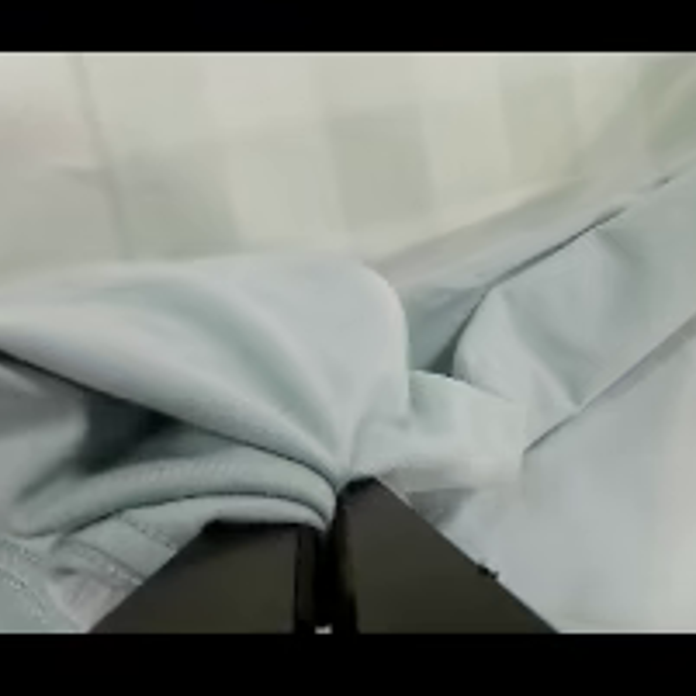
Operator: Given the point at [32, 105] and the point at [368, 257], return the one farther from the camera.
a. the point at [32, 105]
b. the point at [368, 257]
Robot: b
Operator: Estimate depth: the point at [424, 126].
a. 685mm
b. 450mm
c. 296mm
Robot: c
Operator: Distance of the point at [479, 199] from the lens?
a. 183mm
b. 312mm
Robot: b
